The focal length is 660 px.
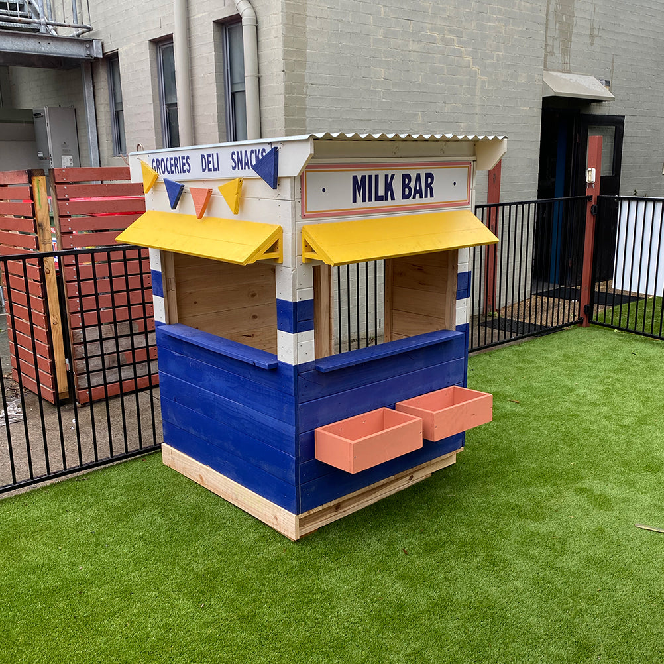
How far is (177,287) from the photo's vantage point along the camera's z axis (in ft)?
14.4

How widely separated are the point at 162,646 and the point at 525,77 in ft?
26.1

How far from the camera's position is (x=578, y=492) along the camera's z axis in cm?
419

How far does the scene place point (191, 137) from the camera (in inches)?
286

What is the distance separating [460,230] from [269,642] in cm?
241

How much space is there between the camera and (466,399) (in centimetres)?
428

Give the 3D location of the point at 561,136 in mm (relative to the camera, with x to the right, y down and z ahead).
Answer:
(3473, -2962, 9969)

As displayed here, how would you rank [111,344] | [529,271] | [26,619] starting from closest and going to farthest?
[26,619]
[111,344]
[529,271]

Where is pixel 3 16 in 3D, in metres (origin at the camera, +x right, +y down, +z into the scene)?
(-4.07, -3.91, 8.18)

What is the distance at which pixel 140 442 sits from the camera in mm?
4699

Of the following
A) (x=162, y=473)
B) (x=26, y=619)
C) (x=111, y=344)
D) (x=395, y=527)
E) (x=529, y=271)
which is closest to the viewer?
(x=26, y=619)

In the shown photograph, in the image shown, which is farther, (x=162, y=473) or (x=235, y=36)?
(x=235, y=36)

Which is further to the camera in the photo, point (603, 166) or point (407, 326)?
point (603, 166)

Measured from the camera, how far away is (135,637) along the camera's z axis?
9.57 feet

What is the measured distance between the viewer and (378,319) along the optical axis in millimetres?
7773

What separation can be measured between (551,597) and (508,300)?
647 centimetres

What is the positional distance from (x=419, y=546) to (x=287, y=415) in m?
1.02

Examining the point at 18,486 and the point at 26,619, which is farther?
the point at 18,486

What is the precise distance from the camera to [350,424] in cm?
373

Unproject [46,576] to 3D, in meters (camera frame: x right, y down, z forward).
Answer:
(-1.46, 1.25, 3.37)

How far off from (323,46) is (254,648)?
5445 mm

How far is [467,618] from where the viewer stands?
3.01 metres

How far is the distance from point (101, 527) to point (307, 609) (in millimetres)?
1428
